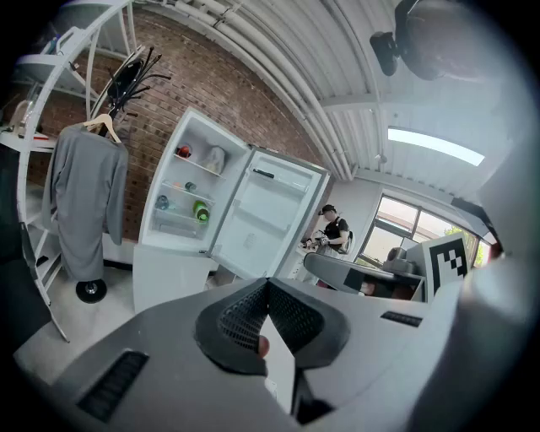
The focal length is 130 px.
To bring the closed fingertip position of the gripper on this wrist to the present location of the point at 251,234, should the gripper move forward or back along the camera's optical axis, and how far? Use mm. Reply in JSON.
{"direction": "forward", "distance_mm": 636}

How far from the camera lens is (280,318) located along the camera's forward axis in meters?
0.085

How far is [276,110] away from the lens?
4.450ft

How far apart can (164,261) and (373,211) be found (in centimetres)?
333.5

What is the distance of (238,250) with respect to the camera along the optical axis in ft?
2.522

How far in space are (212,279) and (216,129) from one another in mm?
1779

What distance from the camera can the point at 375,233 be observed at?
2.425m

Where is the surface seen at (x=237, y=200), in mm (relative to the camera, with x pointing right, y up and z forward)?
(-192, 95, 765)

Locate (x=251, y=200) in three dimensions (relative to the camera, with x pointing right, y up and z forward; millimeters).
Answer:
(-106, 92, 748)

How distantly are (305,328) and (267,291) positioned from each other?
0.045 m

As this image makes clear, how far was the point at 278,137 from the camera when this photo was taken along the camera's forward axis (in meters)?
1.530

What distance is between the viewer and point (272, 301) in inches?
3.72

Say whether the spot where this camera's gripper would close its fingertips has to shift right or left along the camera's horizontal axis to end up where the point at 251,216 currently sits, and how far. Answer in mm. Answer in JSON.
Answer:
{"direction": "left", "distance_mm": 113}

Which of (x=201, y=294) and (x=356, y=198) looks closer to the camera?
(x=201, y=294)

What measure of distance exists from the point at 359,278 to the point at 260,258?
26.52 inches

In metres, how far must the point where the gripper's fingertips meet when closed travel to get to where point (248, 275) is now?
0.697

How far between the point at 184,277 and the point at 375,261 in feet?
11.219

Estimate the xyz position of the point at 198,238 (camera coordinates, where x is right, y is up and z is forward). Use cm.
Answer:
(-55.0, -17.7, 92.0)

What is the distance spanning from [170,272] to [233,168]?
839mm

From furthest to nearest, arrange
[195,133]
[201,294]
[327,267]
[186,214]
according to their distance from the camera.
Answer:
[186,214] > [195,133] > [327,267] > [201,294]

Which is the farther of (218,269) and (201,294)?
(218,269)

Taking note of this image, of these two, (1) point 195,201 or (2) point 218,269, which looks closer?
(1) point 195,201

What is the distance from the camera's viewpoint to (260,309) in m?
0.092

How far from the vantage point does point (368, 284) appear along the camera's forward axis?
9.6 cm

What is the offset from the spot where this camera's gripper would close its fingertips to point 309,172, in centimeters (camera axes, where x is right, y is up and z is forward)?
(21.3, 29.1, 54.9)

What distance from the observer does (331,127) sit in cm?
145.6

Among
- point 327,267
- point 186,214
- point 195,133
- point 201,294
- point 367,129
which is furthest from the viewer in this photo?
point 367,129
